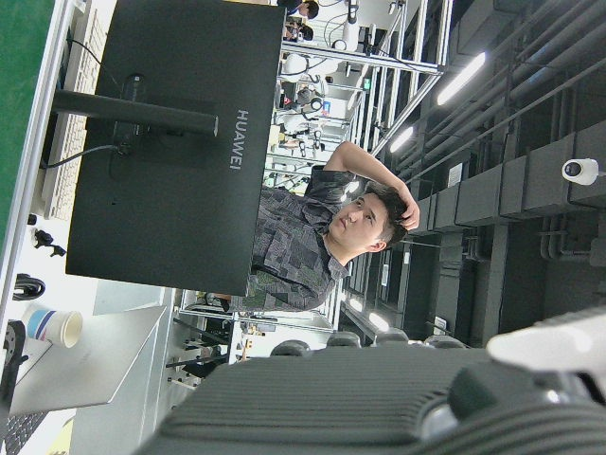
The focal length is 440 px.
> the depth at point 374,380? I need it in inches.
3.9 inches
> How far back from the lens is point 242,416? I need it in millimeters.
89 millimeters
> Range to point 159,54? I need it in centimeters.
78.6 centimeters
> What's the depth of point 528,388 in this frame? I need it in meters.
0.075 meters
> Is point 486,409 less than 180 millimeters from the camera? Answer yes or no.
yes
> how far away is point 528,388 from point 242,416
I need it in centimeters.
5.4 centimeters
